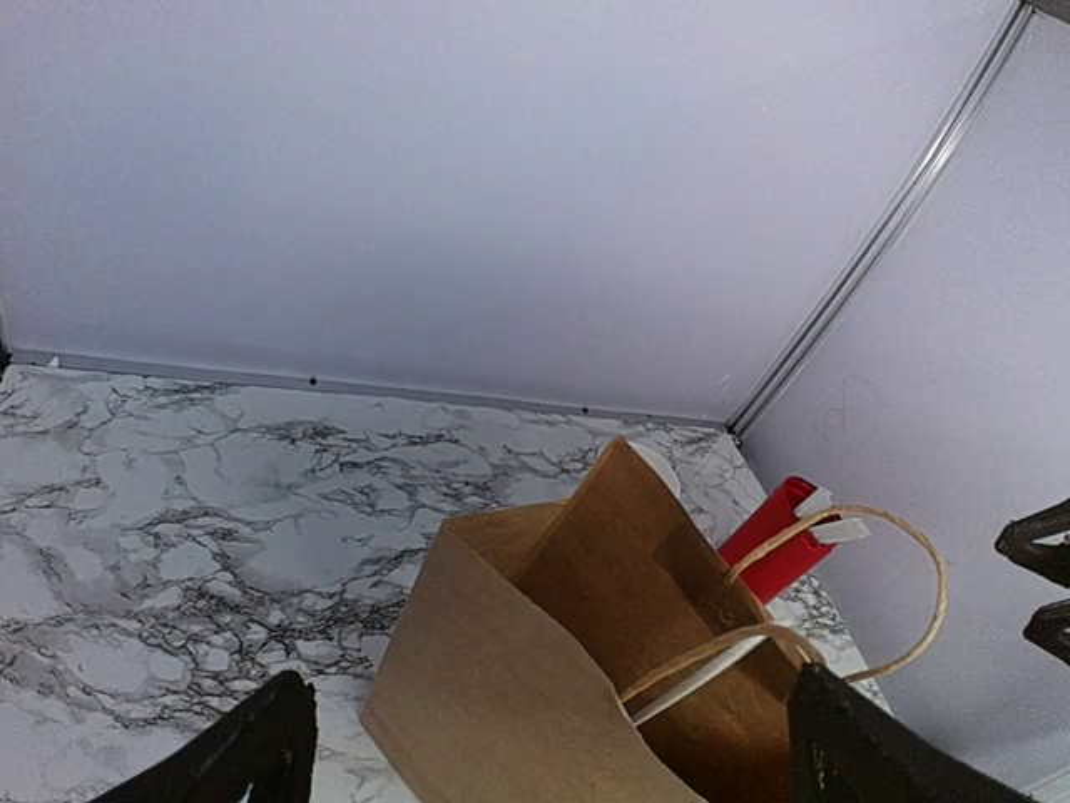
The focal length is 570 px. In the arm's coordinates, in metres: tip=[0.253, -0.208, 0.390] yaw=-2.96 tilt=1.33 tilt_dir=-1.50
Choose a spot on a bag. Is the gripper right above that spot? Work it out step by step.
Bag: at (554, 671)
Where the gripper would land: below the picture
Error right in the picture: about 0.044 m
Error up in the picture: about 0.053 m
Picture right, in the arm's axes = (cos(yaw), sin(yaw)) = (cos(-2.96), sin(-2.96)) = (-0.984, -0.181)
Picture up, in the arm's axes = (-sin(yaw), cos(yaw)) = (0.181, -0.984)
Move = error right * picture right + error up * picture up = 0.044 * (-0.984, -0.181) + 0.053 * (0.181, -0.984) = (-0.034, -0.060) m
New position = tip + move = (0.253, -0.208) + (-0.034, -0.060) = (0.219, -0.268) m
Distance to move = sqrt((-0.034)^2 + (-0.060)^2) = 0.069 m
Lined up (within 0.02 m)? 0.069 >= 0.02, so no
